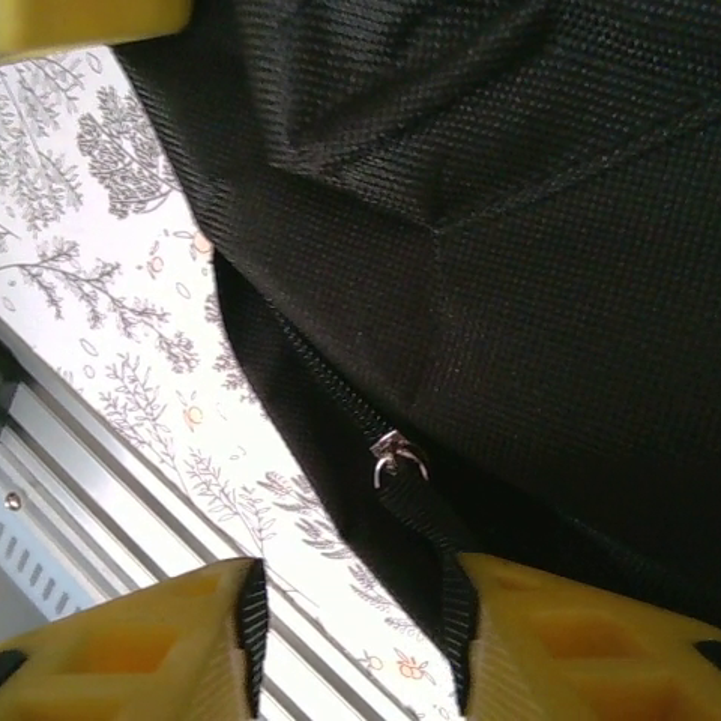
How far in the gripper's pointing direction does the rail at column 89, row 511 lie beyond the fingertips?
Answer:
Approx. 162mm.
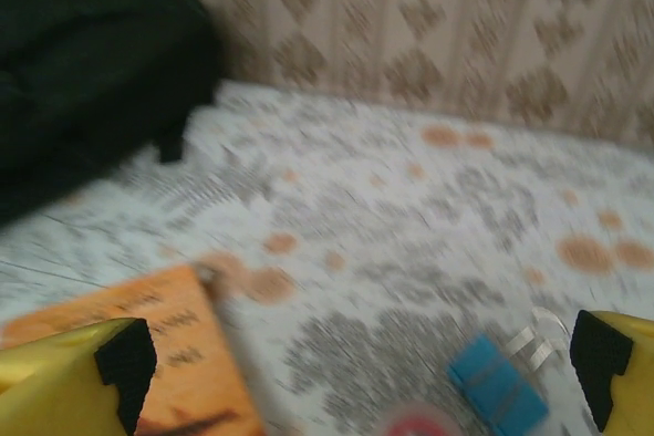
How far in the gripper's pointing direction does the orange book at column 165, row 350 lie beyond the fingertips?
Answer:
Approx. 106mm.
